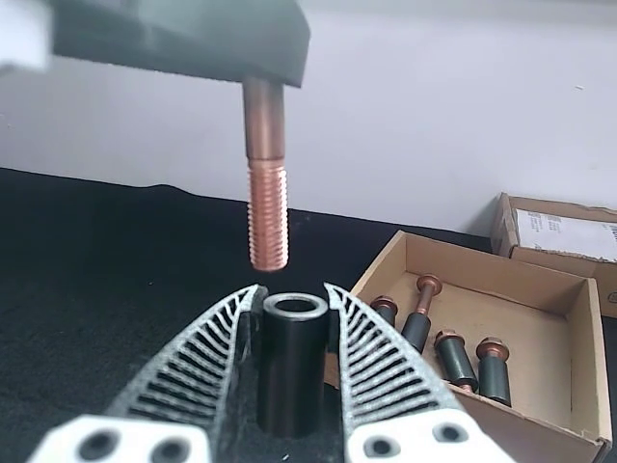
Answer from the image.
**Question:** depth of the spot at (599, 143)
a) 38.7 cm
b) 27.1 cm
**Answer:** a

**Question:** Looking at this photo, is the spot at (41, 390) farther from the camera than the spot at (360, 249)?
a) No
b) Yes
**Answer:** a

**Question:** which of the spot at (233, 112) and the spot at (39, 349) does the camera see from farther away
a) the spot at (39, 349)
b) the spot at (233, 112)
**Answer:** b

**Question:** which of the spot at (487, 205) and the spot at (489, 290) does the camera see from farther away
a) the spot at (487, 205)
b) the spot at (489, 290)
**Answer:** a

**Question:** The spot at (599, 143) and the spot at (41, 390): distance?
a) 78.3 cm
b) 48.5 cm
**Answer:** b

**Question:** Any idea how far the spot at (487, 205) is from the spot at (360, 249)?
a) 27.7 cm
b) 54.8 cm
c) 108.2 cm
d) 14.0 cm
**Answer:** d

